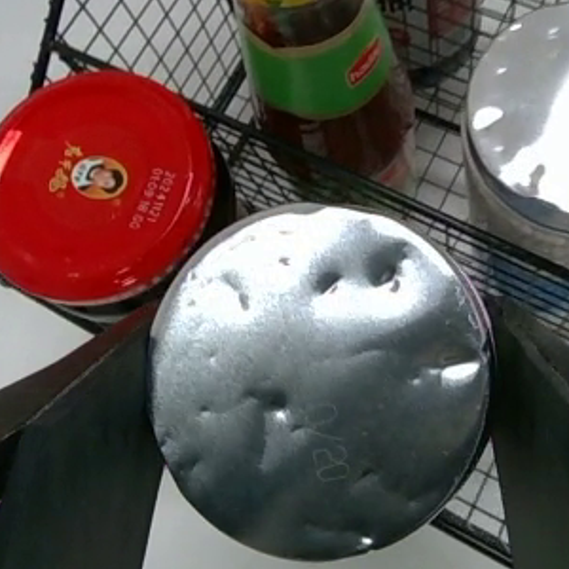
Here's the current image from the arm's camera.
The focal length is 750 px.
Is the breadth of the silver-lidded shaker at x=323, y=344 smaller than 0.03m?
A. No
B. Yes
A. No
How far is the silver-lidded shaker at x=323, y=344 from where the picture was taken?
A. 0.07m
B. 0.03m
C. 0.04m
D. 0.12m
D. 0.12m
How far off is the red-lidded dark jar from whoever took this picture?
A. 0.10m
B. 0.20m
B. 0.20m
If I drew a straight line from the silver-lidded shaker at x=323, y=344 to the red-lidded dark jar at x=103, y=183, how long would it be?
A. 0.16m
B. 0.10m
B. 0.10m
